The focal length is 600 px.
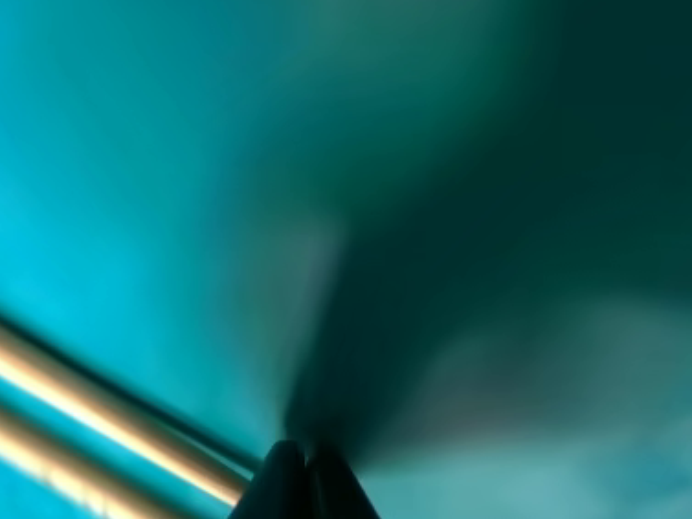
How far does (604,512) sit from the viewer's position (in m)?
0.096

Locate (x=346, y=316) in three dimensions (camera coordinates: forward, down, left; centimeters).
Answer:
(8.8, 0.8, 0.0)

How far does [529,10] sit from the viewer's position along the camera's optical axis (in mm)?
62

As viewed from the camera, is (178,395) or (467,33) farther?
(178,395)

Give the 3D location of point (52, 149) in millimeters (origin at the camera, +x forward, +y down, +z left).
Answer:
(83, -16, 43)

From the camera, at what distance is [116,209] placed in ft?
0.285

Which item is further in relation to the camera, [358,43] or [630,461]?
[630,461]

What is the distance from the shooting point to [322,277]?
8.5 cm

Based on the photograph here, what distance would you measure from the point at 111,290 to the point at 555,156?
7.1 centimetres

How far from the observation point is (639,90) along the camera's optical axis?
64 mm

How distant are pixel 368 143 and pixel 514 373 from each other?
39 millimetres

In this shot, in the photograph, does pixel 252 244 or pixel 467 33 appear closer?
pixel 467 33

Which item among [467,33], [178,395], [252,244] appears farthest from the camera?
[178,395]

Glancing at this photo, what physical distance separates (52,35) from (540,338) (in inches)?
2.97

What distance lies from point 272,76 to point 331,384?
4.9cm

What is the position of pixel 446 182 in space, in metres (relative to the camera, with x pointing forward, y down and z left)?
(0.073, -0.009, -0.012)

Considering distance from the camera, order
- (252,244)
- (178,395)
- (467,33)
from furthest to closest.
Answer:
1. (178,395)
2. (252,244)
3. (467,33)

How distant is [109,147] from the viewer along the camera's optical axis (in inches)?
3.18

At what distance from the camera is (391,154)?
7.3 cm

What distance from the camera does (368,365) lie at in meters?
0.092

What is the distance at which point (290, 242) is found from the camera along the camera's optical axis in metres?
0.083

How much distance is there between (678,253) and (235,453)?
3.20 inches

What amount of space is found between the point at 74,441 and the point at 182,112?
0.086m
